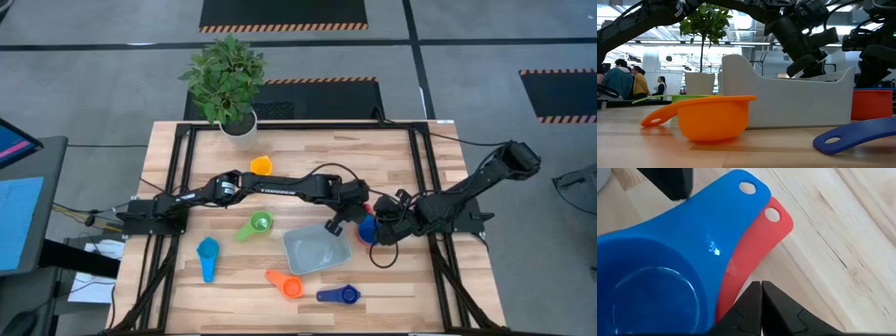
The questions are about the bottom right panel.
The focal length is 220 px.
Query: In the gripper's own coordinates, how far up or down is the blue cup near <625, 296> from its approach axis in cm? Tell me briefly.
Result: 1.5 cm down.
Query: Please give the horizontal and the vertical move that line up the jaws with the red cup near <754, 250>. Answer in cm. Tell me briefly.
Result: 0.4 cm to the left and 1.8 cm up.
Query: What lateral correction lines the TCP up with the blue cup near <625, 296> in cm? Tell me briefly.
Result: Roughly 8.1 cm to the left.
